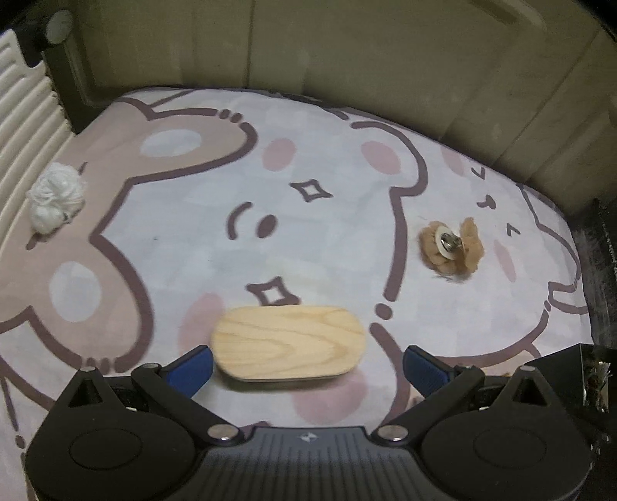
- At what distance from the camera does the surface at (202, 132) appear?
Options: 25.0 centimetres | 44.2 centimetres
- 25.0 centimetres
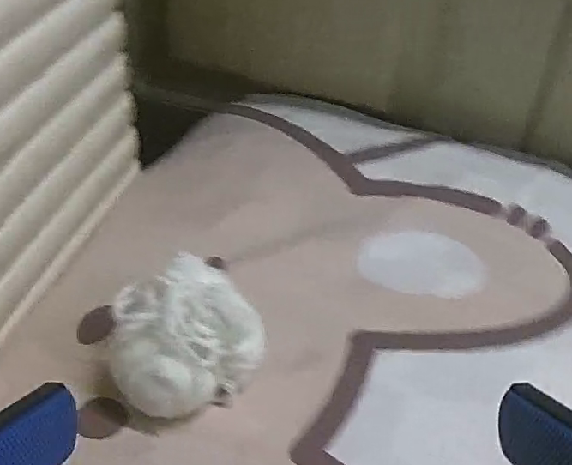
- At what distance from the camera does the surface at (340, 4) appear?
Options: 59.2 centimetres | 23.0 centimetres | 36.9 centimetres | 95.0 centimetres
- 36.9 centimetres
